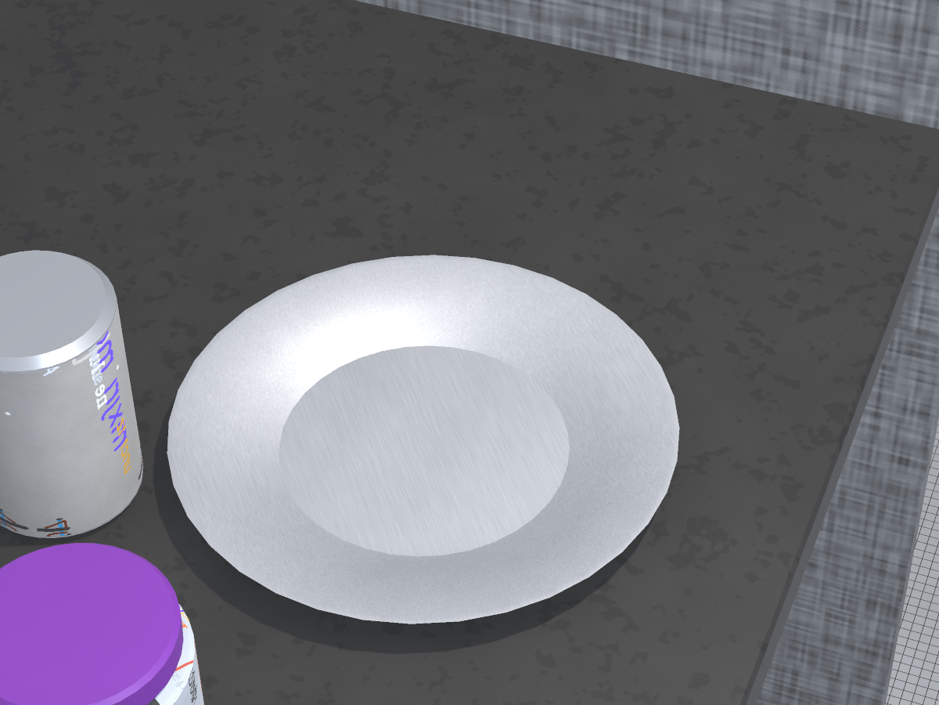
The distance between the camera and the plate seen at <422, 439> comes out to 41 in.
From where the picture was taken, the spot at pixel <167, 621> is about 33 in away.
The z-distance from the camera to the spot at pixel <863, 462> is 58 in.
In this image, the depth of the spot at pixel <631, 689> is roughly 37 in.
